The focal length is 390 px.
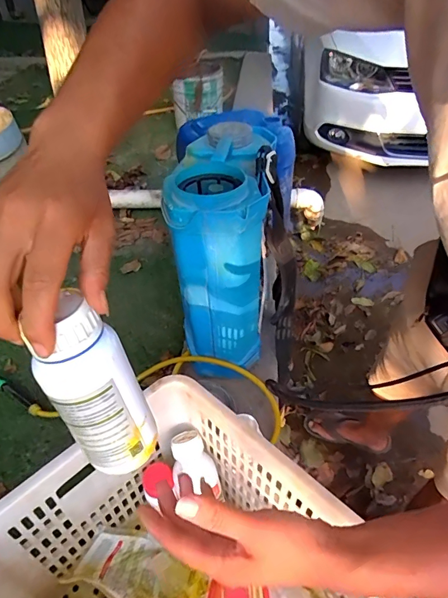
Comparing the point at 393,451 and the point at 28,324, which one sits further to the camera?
the point at 393,451

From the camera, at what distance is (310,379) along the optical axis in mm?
1456

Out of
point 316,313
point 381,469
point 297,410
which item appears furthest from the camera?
point 316,313

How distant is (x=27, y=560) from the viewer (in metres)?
0.534

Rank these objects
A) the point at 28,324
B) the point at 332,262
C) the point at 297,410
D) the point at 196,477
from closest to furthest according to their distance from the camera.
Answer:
the point at 28,324 < the point at 196,477 < the point at 297,410 < the point at 332,262

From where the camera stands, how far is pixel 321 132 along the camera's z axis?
2558 mm

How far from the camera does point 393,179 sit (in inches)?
104.08

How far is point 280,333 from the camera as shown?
0.974 metres

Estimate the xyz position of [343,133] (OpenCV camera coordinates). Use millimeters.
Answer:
(749, -1032, 2466)

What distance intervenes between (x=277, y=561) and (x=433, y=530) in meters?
0.119

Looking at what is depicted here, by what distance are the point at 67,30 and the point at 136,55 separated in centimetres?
262.5

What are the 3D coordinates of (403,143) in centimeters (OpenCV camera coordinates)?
(106.3, -92.0, 234.2)

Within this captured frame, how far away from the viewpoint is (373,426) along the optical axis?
1.119 meters

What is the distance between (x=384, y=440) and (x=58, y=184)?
1237mm

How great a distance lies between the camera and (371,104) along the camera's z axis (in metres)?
2.302

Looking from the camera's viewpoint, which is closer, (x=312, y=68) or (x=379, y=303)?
(x=379, y=303)

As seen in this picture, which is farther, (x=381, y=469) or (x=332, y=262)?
(x=332, y=262)

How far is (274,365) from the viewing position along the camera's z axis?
0.975m

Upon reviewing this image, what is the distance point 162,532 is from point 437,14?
0.420m

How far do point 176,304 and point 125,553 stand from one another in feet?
2.202

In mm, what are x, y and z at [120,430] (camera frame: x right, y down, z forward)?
(-78, 100, 299)

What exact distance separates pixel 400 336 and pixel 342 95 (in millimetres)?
2216

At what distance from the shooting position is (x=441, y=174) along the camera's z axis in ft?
1.061
